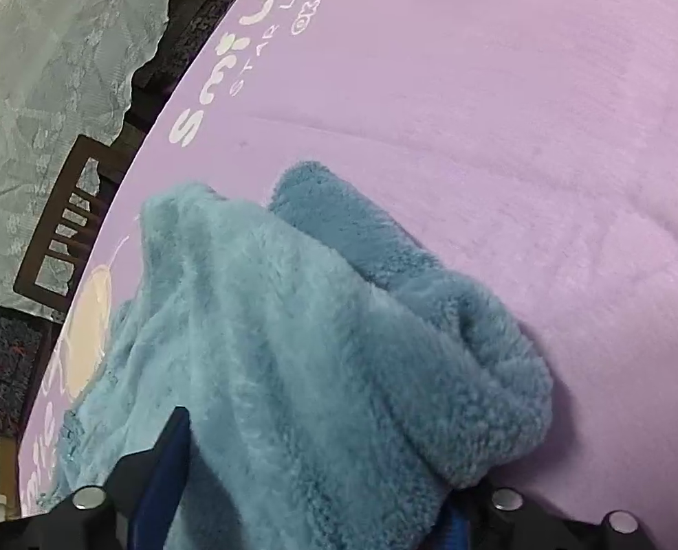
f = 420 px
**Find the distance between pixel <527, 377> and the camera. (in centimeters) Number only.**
8.5

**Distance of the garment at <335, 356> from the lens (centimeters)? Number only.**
9.0

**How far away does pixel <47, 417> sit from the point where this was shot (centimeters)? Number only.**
45.5

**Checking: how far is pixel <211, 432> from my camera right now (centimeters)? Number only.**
10.6

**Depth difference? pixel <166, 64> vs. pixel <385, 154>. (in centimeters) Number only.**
73.3

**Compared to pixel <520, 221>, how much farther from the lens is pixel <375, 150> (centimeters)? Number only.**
6.2

